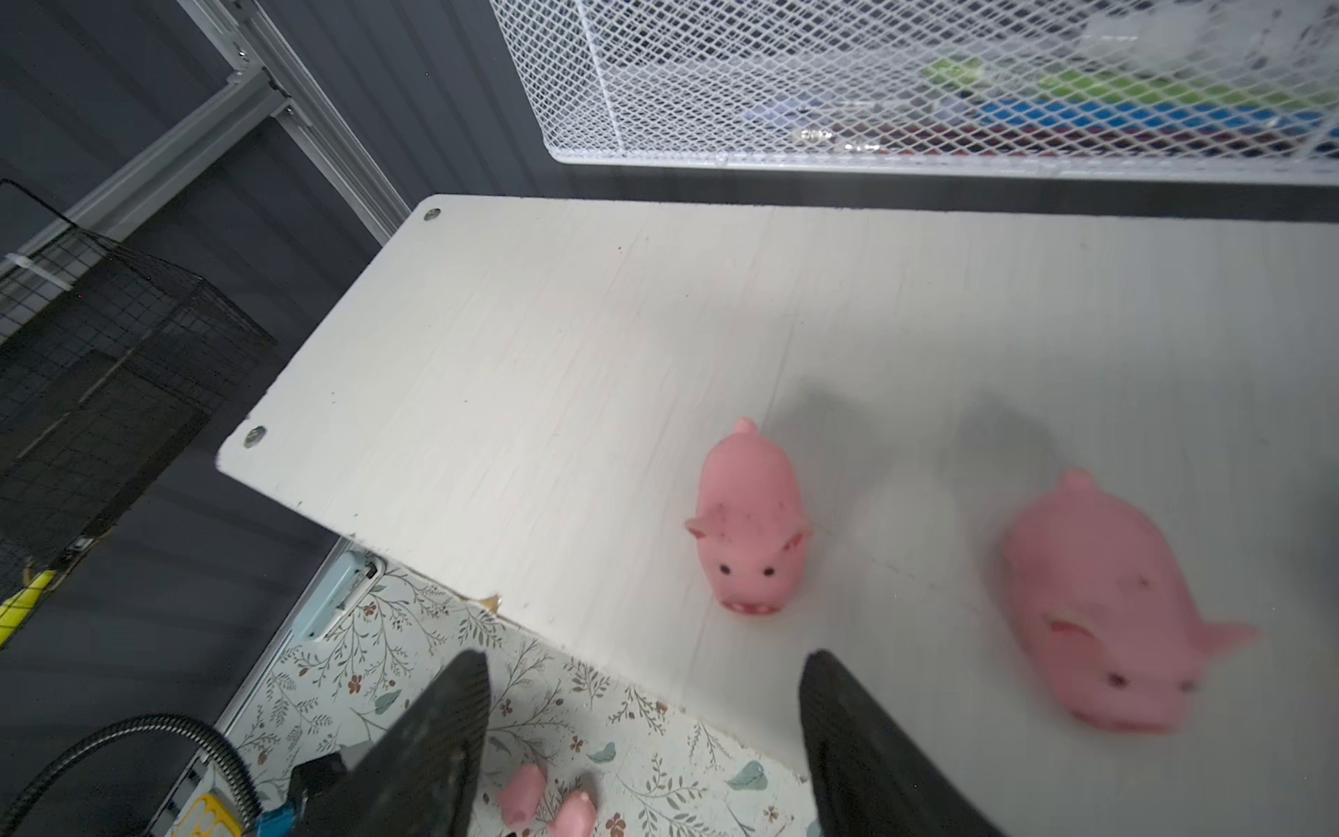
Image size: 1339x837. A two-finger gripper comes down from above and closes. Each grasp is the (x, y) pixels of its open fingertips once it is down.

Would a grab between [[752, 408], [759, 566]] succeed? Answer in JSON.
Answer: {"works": false, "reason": "finger_hits_object"}

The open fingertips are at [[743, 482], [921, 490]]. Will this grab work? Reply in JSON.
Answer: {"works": false, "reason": "finger_hits_object"}

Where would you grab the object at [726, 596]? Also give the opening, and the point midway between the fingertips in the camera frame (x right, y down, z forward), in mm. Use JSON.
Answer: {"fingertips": [[670, 508], [853, 540]], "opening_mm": 55, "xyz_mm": [34, 33, 144]}

